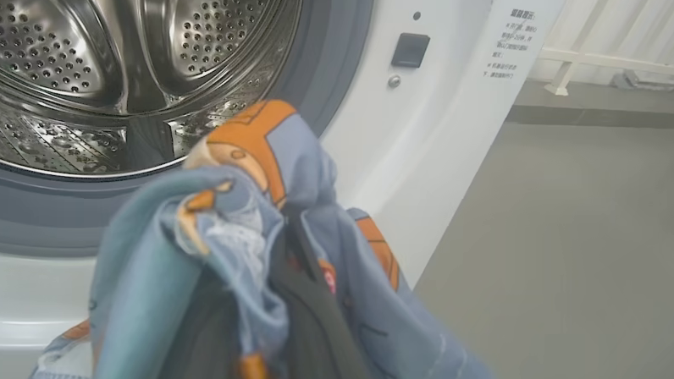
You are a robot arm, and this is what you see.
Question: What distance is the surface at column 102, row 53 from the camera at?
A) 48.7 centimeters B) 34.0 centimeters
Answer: A)

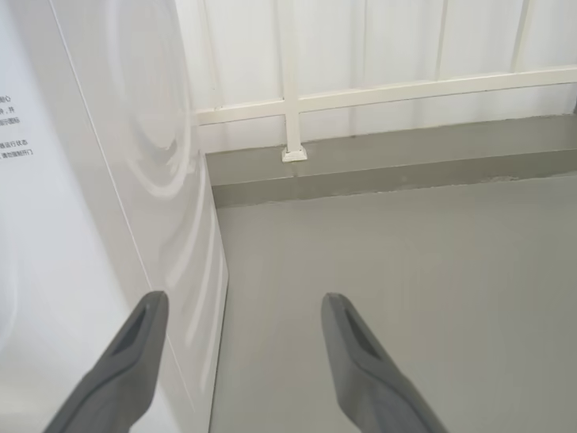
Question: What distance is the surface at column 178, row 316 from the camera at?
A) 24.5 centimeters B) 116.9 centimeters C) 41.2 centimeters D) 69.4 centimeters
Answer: C)

